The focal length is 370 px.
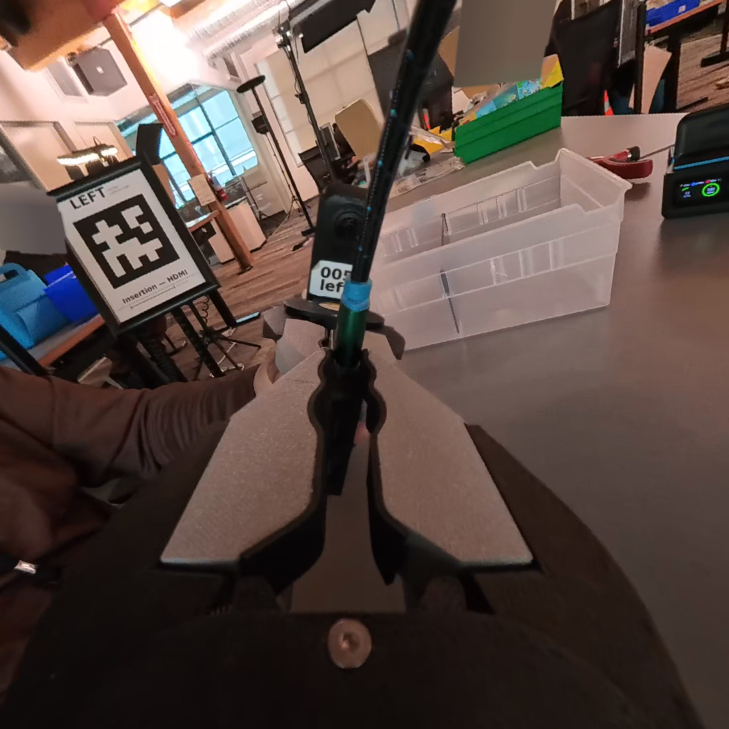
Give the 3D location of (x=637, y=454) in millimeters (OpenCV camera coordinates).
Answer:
(160, 54, 225)

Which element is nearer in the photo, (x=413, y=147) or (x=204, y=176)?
(x=413, y=147)

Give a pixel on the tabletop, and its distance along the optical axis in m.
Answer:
[624,424], 0.245 m

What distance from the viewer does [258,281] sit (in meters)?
4.337

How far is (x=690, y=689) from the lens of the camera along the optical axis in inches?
5.47

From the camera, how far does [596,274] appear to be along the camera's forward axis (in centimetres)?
33.5

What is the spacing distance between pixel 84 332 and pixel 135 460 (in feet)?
4.522

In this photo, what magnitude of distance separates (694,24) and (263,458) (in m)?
5.283

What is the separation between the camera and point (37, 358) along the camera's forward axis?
1256mm

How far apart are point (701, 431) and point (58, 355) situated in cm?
172.0

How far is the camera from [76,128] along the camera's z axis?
4.759 m

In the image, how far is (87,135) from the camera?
4.928 meters

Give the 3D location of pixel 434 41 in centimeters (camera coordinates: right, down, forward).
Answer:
(1.3, -6.1, 7.7)

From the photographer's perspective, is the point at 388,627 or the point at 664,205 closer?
the point at 388,627

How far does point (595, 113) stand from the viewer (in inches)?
75.38

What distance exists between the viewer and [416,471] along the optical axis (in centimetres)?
8.1

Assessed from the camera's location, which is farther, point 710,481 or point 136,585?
point 710,481

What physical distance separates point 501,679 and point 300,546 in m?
0.037
